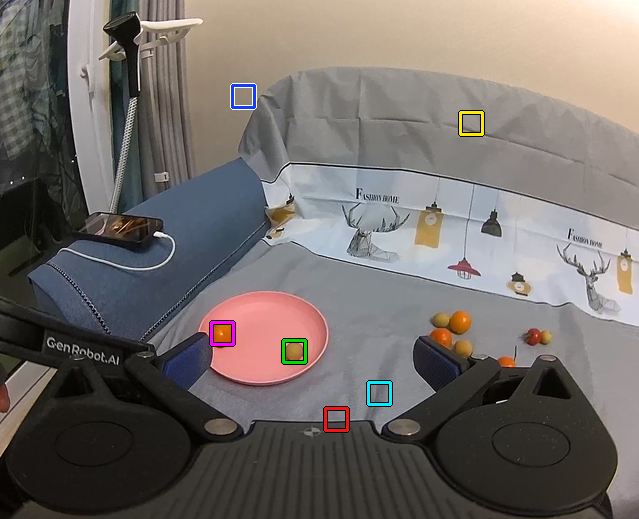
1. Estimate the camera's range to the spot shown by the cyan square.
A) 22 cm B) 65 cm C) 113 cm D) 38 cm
D
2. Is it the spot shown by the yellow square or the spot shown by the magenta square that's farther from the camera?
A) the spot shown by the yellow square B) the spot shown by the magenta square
A
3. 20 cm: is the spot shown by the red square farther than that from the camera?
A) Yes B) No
A
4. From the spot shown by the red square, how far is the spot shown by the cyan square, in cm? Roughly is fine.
7 cm
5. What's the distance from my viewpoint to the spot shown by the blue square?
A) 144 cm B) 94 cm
B
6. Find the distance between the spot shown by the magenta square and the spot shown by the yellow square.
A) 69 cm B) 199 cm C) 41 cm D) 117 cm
A
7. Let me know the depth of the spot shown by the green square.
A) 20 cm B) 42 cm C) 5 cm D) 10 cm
B
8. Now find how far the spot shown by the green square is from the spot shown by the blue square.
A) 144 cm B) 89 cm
B
